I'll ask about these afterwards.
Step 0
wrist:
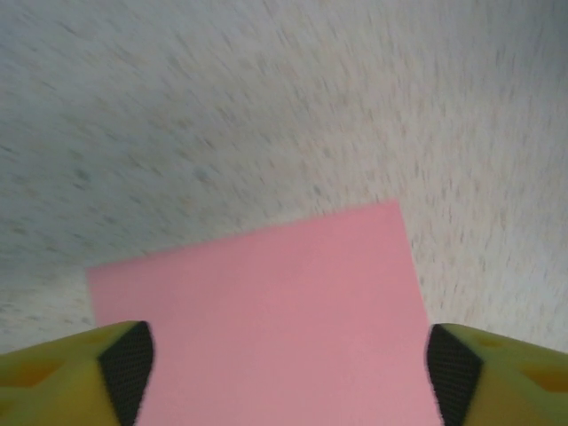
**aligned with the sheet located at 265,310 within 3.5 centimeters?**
No

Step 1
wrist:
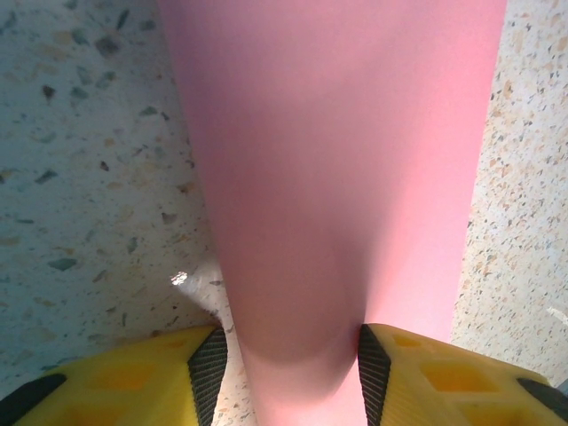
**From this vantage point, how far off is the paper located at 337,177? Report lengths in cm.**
8.3 centimeters

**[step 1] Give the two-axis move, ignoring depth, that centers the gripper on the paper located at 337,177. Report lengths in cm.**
1.1 centimeters to the right, 4.2 centimeters up

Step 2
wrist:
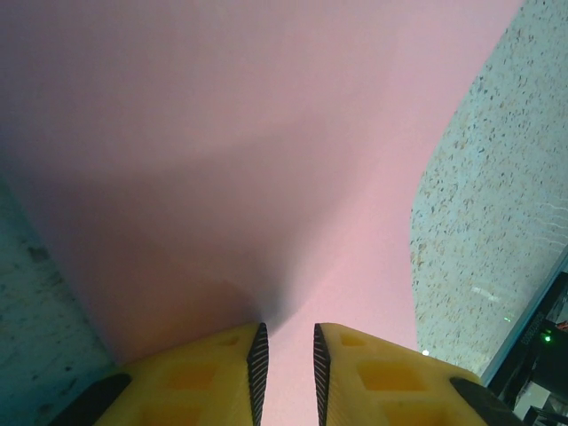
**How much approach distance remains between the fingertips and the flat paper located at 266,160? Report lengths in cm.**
0.7 centimeters

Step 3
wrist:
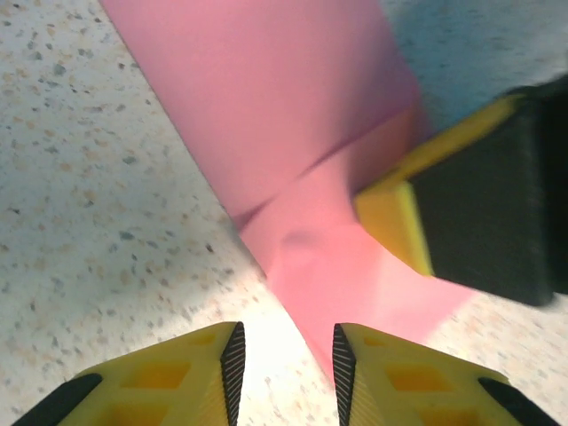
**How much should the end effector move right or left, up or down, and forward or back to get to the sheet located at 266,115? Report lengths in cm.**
0.9 centimeters to the left, 4.6 centimeters up, 6.8 centimeters forward

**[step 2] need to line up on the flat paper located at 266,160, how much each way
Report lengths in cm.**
0.5 centimeters to the left, 4.8 centimeters up

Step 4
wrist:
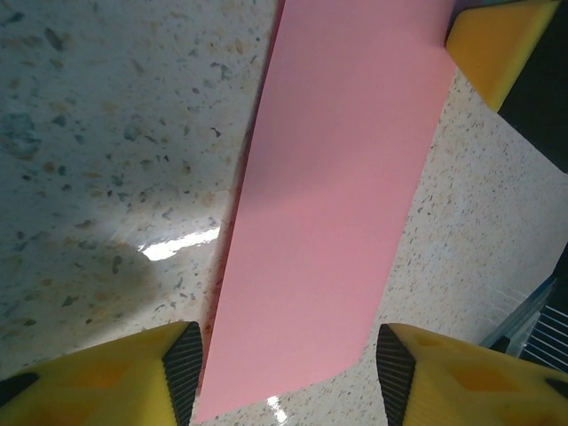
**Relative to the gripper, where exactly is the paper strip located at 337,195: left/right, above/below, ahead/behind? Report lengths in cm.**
1.9 centimeters to the right, 1.7 centimeters up, 5.6 centimeters forward

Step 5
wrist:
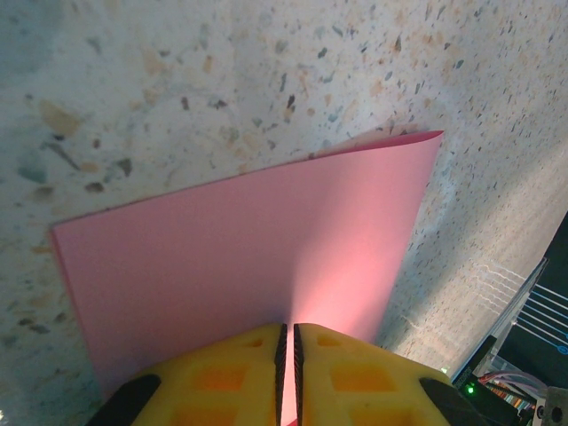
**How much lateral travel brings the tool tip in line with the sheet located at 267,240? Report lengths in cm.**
0.5 centimeters to the left

